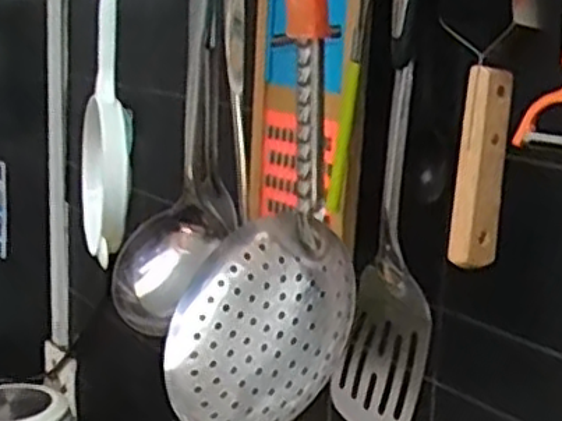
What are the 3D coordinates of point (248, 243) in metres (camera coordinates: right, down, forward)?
(-0.021, 0.021, 0.557)

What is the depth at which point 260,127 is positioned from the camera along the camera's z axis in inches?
25.60

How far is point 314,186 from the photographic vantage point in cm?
51.8

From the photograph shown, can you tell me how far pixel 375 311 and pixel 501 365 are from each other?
8.7 cm

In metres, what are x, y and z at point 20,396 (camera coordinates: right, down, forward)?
(-0.283, 0.202, 0.931)

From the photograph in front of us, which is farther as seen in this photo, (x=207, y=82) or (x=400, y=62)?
(x=207, y=82)

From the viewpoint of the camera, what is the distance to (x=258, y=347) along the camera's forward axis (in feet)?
1.741

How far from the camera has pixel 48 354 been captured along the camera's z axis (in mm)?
1140

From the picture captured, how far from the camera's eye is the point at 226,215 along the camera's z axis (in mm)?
600

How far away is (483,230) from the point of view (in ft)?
1.524

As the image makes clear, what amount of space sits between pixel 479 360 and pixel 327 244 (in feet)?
0.439

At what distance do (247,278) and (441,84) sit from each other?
178 mm

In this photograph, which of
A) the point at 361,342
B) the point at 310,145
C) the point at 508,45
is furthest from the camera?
the point at 361,342

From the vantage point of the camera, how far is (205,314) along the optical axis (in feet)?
1.823

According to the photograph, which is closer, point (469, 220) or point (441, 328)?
point (469, 220)

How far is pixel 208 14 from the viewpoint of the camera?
56.3 centimetres

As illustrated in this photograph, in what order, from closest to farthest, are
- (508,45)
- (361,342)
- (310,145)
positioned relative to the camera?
(508,45)
(310,145)
(361,342)

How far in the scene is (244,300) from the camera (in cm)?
55.1

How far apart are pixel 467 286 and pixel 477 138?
0.135 meters

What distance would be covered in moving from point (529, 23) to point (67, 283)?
855 mm

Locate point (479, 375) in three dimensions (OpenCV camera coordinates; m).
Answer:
(0.129, 0.108, 0.557)
